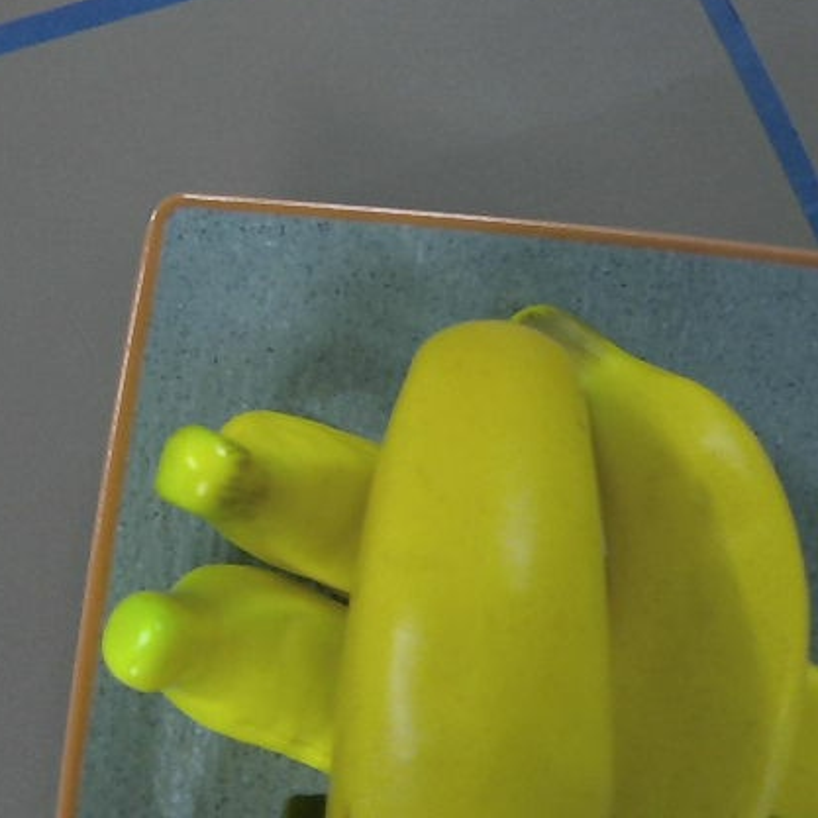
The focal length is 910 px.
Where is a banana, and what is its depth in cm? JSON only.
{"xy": [473, 705], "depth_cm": 10.9}
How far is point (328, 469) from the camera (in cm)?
16.7
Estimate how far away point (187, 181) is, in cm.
28.3
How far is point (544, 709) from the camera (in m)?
0.11
